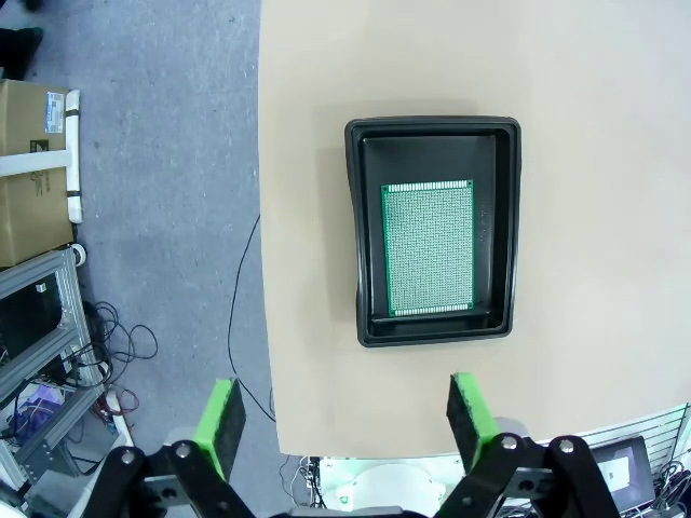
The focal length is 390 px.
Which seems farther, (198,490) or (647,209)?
(647,209)

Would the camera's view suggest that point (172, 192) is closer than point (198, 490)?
No

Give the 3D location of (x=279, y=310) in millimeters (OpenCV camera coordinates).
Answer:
(-62, 43, 354)

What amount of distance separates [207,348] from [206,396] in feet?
0.763

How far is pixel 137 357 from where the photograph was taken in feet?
4.548

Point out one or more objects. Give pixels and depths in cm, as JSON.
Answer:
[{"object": "ESD tray", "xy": [432, 134], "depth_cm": 29.5}]

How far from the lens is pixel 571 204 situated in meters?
0.323

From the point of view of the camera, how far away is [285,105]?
0.303 meters

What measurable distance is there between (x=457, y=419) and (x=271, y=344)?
0.266 m

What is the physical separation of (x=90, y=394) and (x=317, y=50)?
1505 millimetres

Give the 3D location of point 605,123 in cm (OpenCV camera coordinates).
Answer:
(25.0, -13.6, 30.0)

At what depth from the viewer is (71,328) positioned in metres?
1.146

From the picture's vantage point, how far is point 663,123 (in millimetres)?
295

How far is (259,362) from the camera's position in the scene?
1.374 metres

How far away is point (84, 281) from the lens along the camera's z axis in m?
1.294

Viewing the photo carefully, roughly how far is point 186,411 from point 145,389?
20.1 centimetres

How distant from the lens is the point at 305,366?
1.217 ft

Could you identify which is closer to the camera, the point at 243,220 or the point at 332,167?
the point at 332,167
